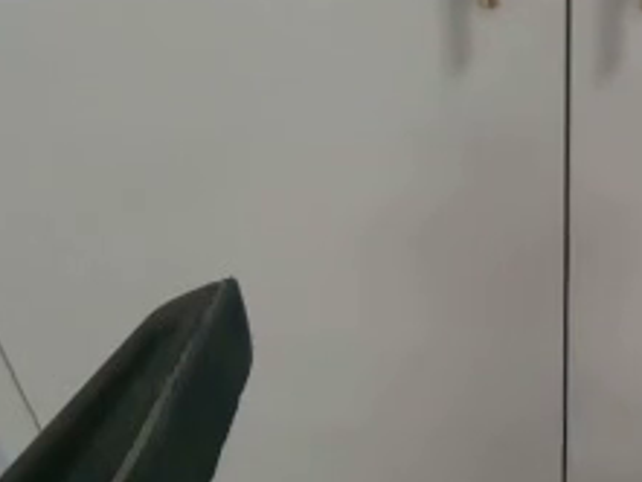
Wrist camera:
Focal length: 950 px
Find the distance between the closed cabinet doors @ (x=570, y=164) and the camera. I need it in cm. 51 cm
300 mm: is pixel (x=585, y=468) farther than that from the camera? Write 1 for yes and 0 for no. 1
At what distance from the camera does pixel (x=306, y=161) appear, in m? 0.55 m
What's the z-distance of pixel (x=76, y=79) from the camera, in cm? 55 cm
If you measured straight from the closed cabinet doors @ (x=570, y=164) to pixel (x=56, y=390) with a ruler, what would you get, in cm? 39 cm
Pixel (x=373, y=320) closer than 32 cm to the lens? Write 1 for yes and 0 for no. 0
